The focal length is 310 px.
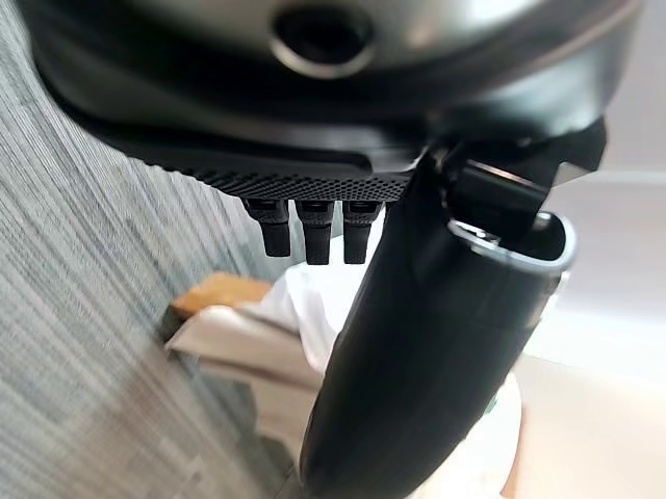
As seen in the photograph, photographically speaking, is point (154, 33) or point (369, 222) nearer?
point (154, 33)

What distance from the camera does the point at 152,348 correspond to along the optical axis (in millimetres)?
782

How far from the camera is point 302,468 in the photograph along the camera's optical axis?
93mm

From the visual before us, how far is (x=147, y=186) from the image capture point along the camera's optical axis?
70.3 cm

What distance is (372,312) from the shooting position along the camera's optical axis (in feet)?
0.230

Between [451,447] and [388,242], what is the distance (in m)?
0.051

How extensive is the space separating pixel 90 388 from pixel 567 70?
2.977ft

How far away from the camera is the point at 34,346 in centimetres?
57.8

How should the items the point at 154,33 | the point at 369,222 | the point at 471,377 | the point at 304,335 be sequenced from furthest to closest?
1. the point at 304,335
2. the point at 369,222
3. the point at 471,377
4. the point at 154,33

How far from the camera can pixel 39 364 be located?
58.7cm

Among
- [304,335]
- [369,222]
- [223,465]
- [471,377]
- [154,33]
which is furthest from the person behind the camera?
[223,465]

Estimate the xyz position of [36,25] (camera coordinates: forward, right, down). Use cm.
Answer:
(4.3, -4.5, -3.4)

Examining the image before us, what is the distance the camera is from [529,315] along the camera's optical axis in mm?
60

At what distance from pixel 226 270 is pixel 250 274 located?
102 mm

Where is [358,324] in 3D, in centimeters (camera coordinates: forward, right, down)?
(7.3, 0.2, 1.5)

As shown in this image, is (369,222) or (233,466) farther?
(233,466)

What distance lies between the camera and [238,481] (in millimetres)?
1163

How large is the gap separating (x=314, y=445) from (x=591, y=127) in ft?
0.315

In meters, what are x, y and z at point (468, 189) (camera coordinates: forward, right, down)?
(0.063, 0.024, -0.014)

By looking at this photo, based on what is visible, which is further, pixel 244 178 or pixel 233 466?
pixel 233 466

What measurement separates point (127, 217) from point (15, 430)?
0.446 metres

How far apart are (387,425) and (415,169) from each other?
0.057 metres

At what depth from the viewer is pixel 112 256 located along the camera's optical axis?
665mm
